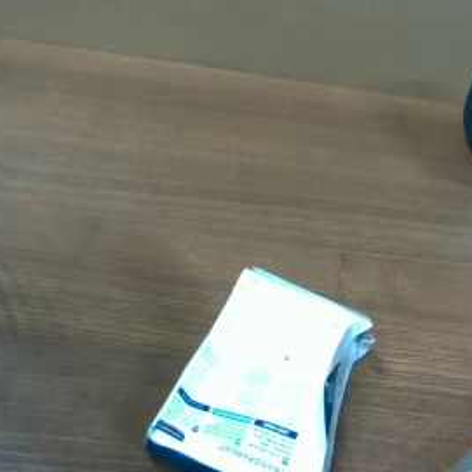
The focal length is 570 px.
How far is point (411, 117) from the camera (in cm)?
58.3
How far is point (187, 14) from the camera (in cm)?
59.8
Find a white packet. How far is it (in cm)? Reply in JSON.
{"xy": [249, 411], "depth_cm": 25.2}
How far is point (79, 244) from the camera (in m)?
0.364
